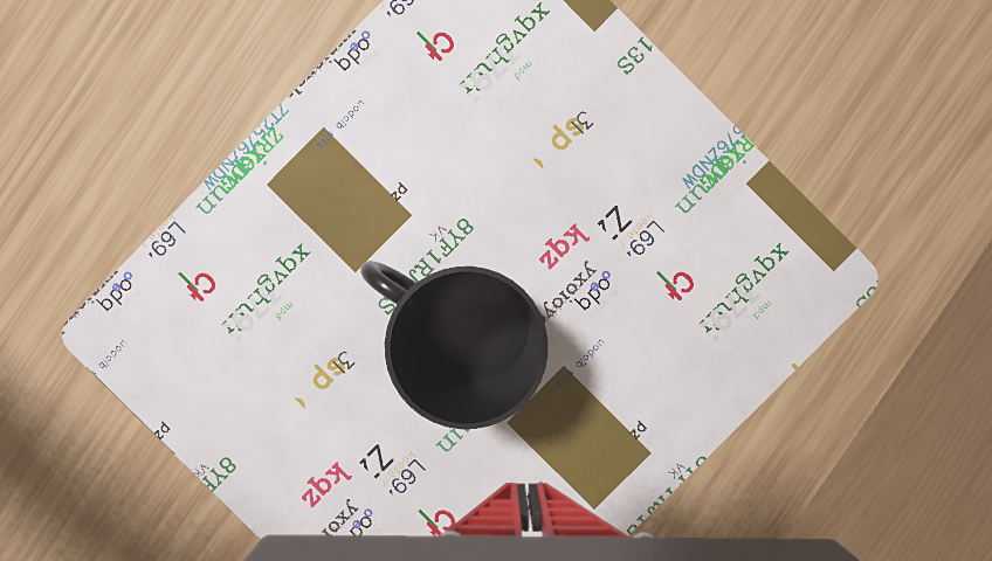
- required fingertip move to reach the mug at pixel <461, 344>: Left 1.3 inches, up 0.1 inches, forward 9.4 inches.
- point <659, 482> lateral side vs the fingertips: Right.
- finger alignment to point <854, 258>: Right 10.2 inches, up 2.5 inches.
- point <605, 40> lateral displacement relative to the gripper: Right 2.9 inches.
- wrist image vertical delta from the gripper's centerline to point <605, 40>: Up 8.9 inches.
